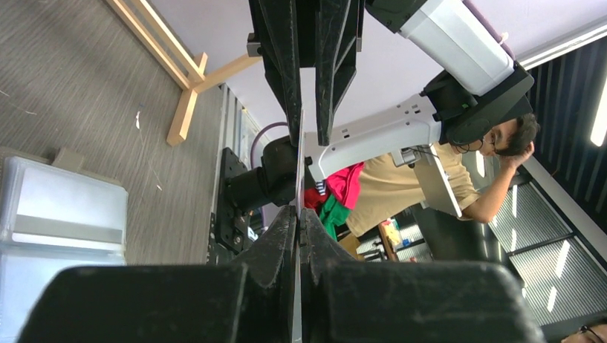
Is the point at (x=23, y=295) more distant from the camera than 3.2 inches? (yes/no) Yes.
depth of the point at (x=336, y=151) 18.1 inches.
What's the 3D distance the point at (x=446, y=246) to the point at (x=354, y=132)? 137.2 inches.
